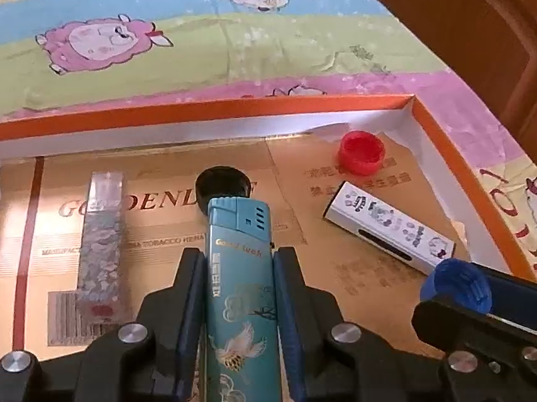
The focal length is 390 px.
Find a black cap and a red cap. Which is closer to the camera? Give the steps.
Black cap: pixel (221, 181), depth ≈ 21.3 cm
Red cap: pixel (361, 152), depth ≈ 24.8 cm
Compare the depths: 21.3 < 24.8
Answer: black cap
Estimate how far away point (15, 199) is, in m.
0.20
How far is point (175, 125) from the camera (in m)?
0.23
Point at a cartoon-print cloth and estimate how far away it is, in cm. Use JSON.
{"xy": [166, 39], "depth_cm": 34.2}
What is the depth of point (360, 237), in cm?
20.4
